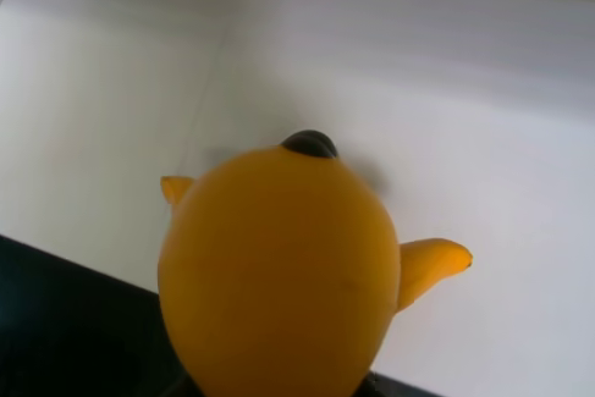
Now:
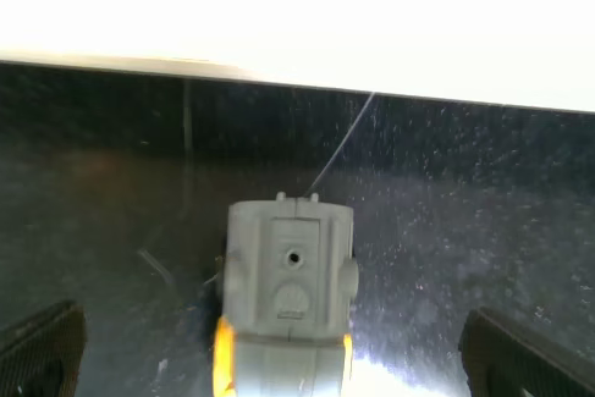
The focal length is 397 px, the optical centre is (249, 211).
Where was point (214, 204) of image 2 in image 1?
out of view
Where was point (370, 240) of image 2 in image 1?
out of view
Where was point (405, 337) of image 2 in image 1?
out of view
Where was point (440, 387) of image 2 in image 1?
out of view
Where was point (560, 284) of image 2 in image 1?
out of view
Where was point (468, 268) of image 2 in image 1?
out of view
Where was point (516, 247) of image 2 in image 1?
out of view
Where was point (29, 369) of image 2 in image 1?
on the gripper
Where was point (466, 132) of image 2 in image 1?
out of view
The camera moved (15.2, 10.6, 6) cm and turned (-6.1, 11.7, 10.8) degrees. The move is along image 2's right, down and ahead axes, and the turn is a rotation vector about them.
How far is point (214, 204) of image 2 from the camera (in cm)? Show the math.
In image 1: out of view, so can't triangulate
Estimated depth ≈ 21.4 cm
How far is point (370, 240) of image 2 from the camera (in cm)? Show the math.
In image 1: out of view, so can't triangulate
Estimated depth ≈ 21.1 cm
